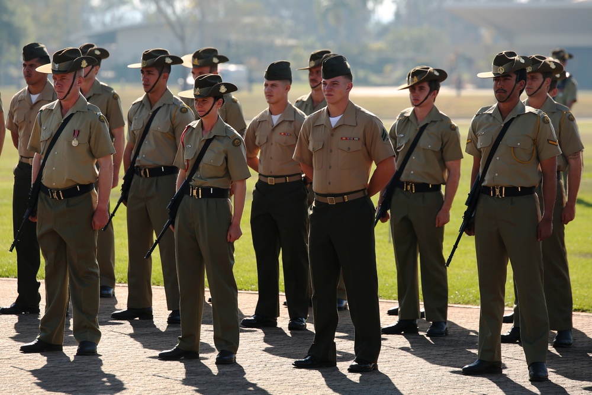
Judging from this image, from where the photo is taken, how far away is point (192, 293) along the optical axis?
12680mm

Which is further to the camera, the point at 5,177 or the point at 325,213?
the point at 5,177

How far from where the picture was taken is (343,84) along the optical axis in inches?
476

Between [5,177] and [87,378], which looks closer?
[87,378]

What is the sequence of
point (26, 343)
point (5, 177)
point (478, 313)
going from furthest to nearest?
point (5, 177) → point (478, 313) → point (26, 343)

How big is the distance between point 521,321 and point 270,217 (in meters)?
3.81

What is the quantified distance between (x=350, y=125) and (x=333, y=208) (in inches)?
24.0

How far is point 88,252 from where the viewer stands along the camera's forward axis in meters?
12.9

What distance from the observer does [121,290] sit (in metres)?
18.0

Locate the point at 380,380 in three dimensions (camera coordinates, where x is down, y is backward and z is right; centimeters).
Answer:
(127, -1170, 59)

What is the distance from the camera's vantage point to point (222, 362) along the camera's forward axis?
1236 cm

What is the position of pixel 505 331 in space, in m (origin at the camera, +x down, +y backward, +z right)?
(1.18, -14.80, 1.85)

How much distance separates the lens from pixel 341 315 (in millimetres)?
16266

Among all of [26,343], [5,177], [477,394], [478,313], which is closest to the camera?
[477,394]

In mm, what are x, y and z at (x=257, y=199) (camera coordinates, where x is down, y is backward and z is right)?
(16, -15375, -349)

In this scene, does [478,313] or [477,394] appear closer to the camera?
[477,394]

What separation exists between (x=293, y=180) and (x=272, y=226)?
1.77 feet

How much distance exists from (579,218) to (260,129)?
47.4ft

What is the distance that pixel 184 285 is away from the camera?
12687mm

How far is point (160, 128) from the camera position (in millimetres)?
15312

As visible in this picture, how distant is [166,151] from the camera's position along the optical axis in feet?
50.4

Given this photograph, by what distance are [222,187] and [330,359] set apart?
1.51m

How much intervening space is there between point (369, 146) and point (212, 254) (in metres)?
1.43
